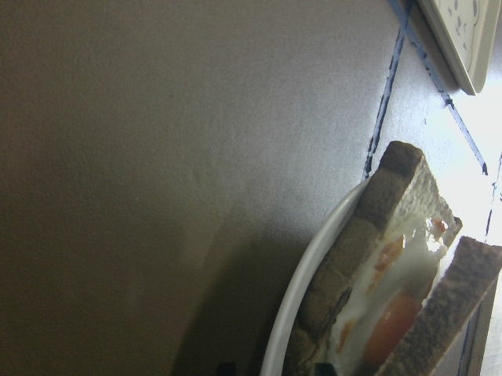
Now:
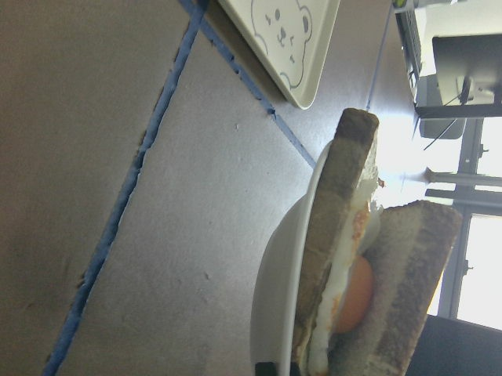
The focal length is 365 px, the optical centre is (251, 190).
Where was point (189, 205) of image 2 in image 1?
hidden
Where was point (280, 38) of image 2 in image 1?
[457, 27]
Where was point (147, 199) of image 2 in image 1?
hidden
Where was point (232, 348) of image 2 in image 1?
hidden
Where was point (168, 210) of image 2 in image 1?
hidden
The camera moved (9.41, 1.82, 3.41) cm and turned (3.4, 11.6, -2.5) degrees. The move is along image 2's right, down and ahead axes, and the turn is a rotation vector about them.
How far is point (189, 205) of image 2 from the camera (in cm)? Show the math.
Same point in image 1: hidden, so can't triangulate
Depth ≈ 25.9 cm
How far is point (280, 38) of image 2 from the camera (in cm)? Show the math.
Same point in image 1: (457, 27)
Lens distortion: small
Corrected for the turn = (457, 27) rotated by (-3.4, -11.6, 2.5) degrees = (371, 72)
Parallax in x = 371 - 280 = 91 px
Pixels from centre = 371 - 251 = 120 px
Depth = (focal length · move right - pixels from centre · move ahead) / parallax = (365 · 9.41 - 120 · 3.41) / 91 = (3434.65 - 409.2) / 91 = 3025.45 / 91 = 33.2 cm
